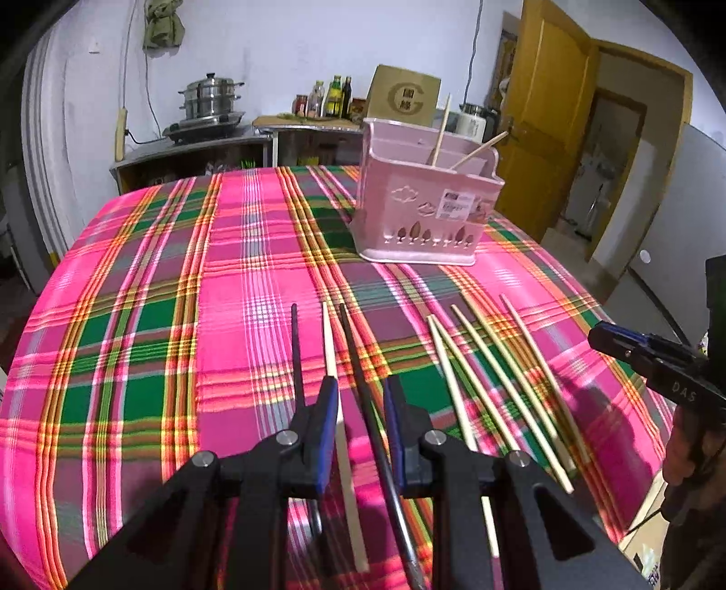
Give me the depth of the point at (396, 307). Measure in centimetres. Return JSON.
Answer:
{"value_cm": 24}
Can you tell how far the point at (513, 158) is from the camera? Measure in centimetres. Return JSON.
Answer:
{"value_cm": 124}
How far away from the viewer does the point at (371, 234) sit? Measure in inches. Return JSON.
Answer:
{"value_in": 11}
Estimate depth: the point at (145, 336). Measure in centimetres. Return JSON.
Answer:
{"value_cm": 18}
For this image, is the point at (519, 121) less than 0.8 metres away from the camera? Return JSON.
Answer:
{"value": false}
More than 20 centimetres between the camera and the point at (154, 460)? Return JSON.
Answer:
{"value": false}
